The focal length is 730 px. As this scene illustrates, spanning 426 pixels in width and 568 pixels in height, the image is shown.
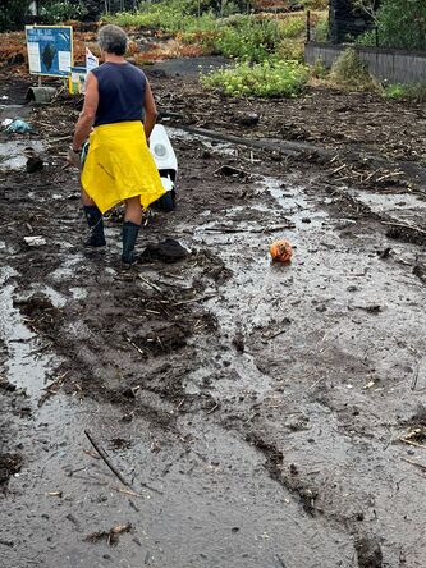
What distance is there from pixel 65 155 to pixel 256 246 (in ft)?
16.4

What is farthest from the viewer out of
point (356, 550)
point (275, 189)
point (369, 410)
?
point (275, 189)

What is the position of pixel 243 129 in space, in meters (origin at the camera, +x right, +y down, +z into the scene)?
(0.53, -2.68, 12.44)

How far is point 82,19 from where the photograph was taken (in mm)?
37904

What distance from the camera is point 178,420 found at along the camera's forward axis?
3.89 meters

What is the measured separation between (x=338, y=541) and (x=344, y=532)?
64 mm

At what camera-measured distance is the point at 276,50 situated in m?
23.9

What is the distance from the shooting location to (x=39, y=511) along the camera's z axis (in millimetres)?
3196

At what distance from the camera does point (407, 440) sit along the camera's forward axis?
368cm

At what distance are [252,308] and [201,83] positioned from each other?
14575 mm

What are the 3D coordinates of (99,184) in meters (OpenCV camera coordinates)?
(-0.96, -0.84, 6.06)

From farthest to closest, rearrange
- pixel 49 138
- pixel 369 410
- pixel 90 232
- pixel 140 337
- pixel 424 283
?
pixel 49 138
pixel 90 232
pixel 424 283
pixel 140 337
pixel 369 410

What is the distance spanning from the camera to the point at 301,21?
2907cm

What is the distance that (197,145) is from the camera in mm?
11176

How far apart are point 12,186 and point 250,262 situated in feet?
13.2

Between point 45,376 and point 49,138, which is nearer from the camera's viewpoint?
point 45,376

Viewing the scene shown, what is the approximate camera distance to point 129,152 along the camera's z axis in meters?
5.89

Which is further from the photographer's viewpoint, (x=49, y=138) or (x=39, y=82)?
(x=39, y=82)

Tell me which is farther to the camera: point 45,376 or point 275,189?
point 275,189

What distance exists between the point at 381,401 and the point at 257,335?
3.44 feet

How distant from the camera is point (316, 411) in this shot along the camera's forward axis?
3.94 m

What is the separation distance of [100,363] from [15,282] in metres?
1.66

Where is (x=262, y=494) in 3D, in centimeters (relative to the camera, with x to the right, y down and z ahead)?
(22, 92, 332)
